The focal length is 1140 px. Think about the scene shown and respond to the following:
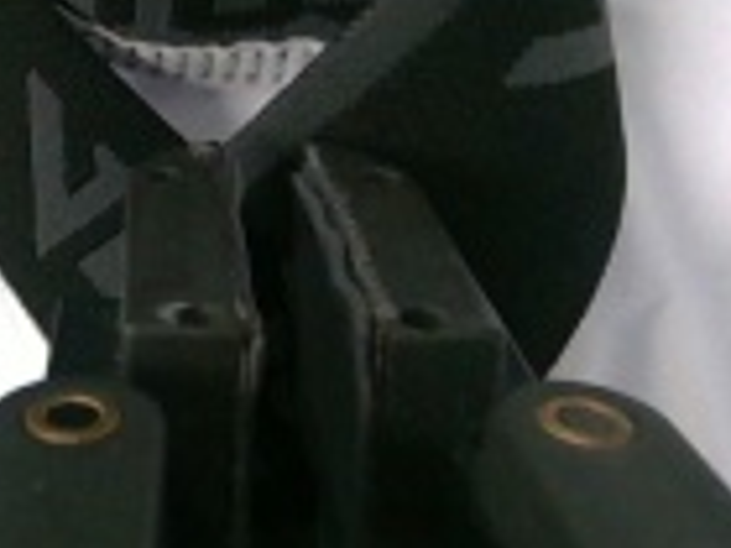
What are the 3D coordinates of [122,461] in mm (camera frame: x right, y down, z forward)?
(-14, 11, 64)

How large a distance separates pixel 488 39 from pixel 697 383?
0.154ft

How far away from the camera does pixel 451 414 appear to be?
7.7 centimetres

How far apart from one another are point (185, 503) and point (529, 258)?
0.172ft

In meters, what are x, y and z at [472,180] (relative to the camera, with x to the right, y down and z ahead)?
(0.010, -0.009, 0.113)

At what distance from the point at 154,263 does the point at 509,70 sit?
0.045 m

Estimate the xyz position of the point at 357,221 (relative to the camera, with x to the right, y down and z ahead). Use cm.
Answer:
(-0.1, -0.4, 8.9)

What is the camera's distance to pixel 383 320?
3.00 inches

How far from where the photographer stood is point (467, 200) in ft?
0.372

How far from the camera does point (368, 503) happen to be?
0.079 meters

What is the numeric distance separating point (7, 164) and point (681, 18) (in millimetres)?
84

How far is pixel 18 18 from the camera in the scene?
13.5cm

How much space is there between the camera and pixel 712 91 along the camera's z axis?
13.9 cm

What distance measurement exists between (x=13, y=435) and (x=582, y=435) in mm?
33

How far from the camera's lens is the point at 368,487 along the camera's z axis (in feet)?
0.258

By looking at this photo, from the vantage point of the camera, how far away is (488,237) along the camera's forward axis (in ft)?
0.376

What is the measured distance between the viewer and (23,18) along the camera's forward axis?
0.135 meters

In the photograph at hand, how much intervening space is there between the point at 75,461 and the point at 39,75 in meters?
0.082
